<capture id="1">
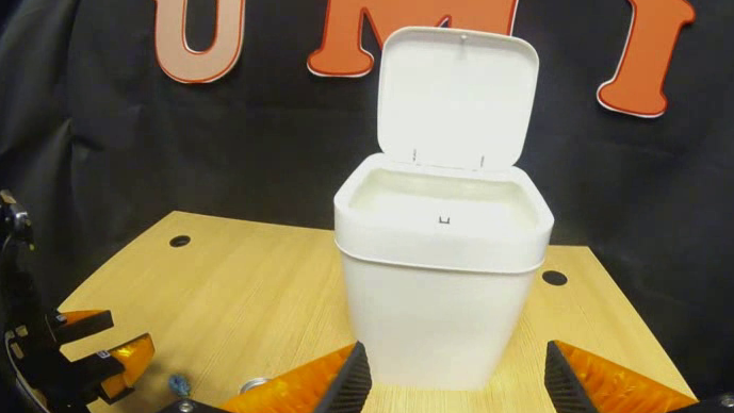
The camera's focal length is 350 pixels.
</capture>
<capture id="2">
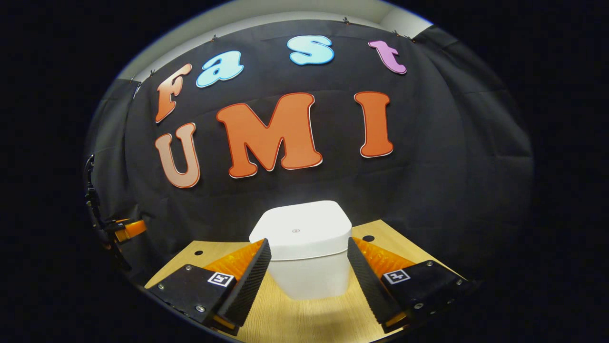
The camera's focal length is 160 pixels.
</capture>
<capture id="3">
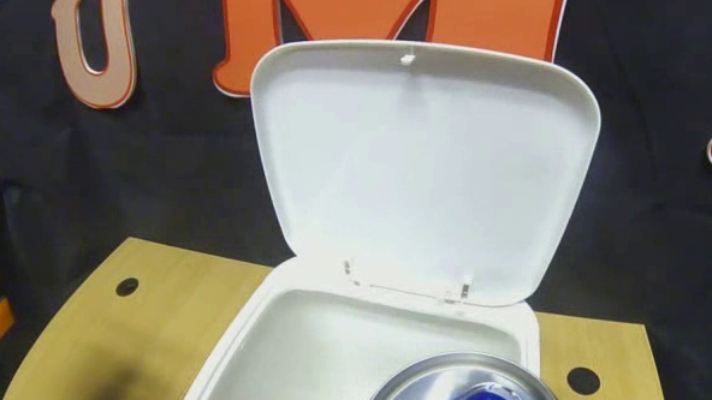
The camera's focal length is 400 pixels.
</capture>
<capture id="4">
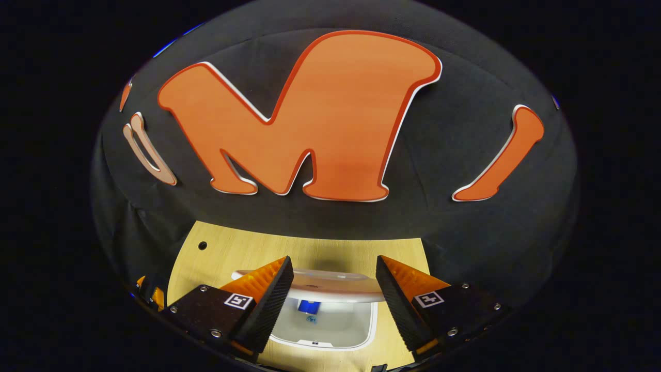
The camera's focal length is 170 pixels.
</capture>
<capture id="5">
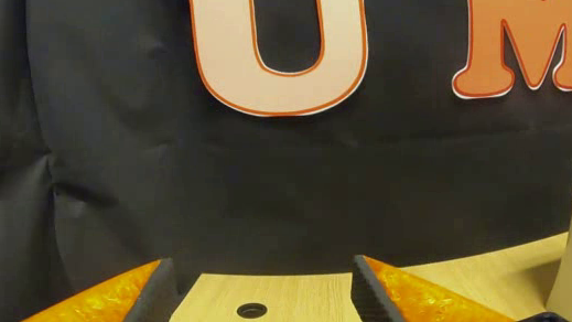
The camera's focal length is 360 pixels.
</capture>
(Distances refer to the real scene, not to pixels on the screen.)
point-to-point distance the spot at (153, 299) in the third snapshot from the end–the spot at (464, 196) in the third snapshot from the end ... 59.7 centimeters
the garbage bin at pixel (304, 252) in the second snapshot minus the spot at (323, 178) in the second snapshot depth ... -35.6 centimeters
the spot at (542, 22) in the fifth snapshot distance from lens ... 46.8 centimeters
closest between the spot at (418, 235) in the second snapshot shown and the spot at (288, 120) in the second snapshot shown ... The spot at (288, 120) in the second snapshot shown
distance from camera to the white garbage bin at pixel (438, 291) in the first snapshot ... 28.4 centimeters
